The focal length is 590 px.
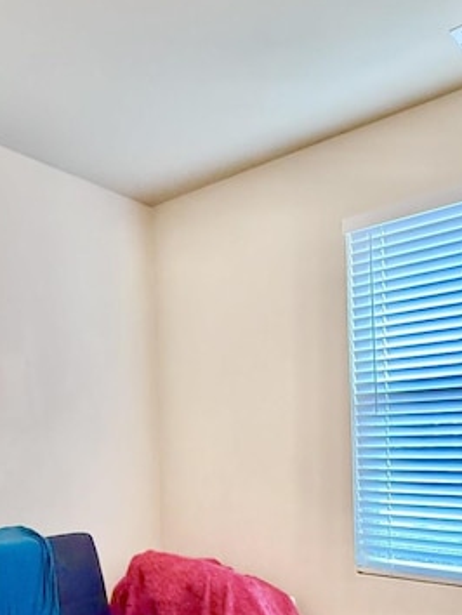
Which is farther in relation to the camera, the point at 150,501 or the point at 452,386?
the point at 150,501

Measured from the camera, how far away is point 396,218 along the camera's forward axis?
2.89 meters

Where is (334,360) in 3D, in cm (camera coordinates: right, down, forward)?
(48, 29, 293)

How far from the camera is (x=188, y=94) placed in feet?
8.77

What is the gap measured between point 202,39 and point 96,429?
71.3 inches

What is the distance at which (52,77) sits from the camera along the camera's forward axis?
2.46m

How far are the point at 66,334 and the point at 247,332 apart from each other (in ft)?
3.12

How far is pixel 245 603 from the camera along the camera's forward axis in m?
2.33

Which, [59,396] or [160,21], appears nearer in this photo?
[160,21]

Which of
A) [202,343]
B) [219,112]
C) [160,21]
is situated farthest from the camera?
[202,343]

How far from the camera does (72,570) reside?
225cm

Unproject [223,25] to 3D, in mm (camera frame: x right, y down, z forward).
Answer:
(-51, -914, 2295)

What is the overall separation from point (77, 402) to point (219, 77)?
5.20 feet

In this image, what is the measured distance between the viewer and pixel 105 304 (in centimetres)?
325

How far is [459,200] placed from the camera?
2.75m

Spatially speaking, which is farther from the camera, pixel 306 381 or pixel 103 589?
pixel 306 381

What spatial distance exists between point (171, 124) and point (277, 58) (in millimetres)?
582

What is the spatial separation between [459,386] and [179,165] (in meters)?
1.76

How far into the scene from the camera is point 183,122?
9.44ft

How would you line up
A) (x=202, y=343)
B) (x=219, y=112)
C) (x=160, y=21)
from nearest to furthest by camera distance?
(x=160, y=21), (x=219, y=112), (x=202, y=343)

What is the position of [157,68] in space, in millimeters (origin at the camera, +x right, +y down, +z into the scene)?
(-303, -859, 2481)

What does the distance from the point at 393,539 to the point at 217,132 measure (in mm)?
2036

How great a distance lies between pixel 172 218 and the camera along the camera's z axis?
3646 mm
